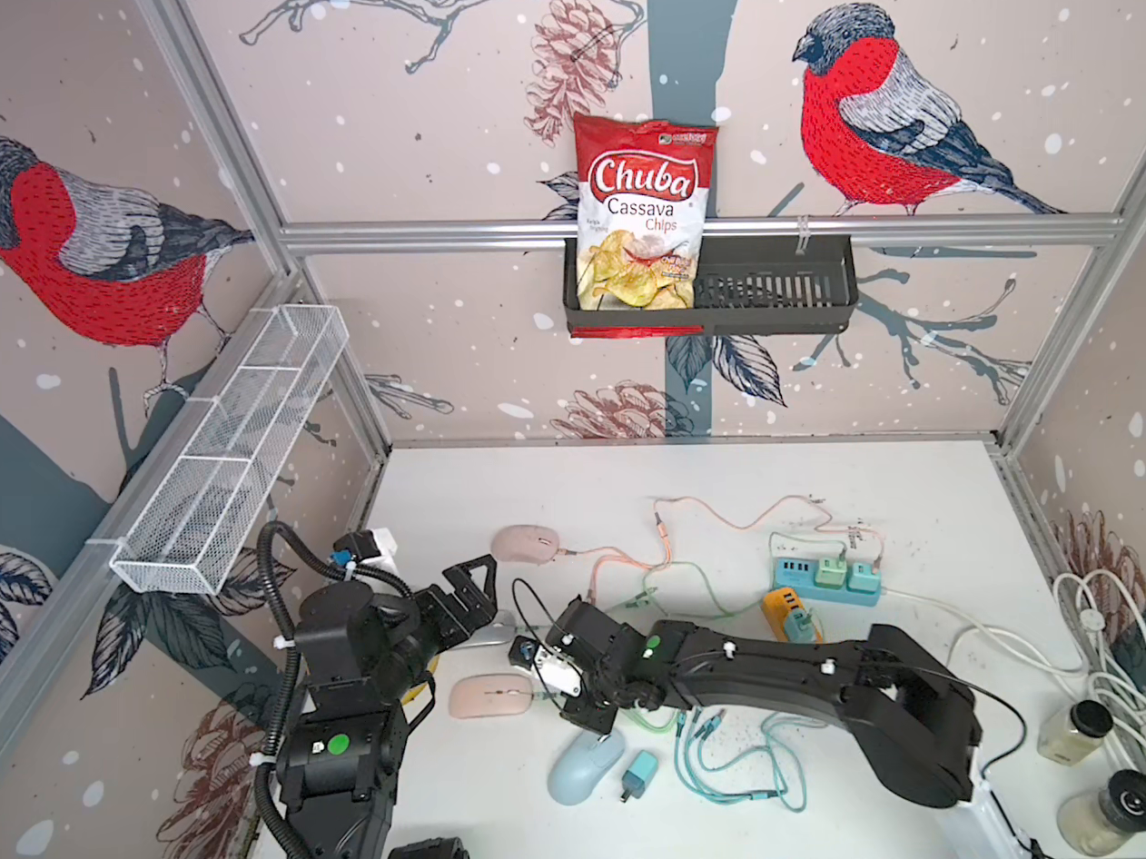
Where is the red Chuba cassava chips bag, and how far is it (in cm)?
(639, 274), 88.4 cm
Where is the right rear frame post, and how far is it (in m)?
(1072, 324), 1.063 m
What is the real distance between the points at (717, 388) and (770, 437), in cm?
15.2
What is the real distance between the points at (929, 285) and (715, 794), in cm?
82.2
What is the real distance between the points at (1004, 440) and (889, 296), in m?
0.409
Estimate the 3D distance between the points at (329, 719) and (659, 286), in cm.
63.4
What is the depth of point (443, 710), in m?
0.904
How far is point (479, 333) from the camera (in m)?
1.111
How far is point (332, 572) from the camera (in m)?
0.609
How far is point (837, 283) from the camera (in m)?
0.958
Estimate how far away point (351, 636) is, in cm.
52.0
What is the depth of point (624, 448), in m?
1.281
